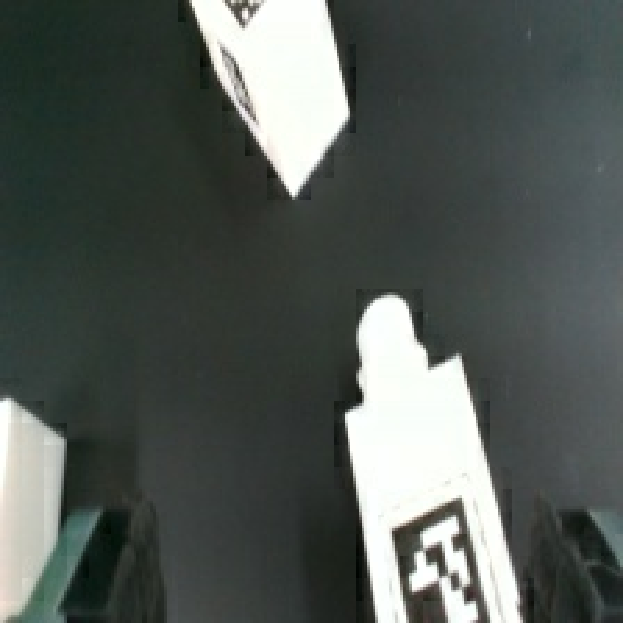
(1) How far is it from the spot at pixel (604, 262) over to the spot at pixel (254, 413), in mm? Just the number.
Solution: 138
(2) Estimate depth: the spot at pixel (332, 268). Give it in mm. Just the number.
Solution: 189
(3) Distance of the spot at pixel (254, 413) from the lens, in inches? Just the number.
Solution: 7.0
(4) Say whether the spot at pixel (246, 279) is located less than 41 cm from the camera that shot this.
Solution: Yes.
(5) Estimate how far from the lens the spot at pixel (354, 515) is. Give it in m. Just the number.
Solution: 0.160
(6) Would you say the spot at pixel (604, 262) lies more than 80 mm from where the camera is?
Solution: Yes.
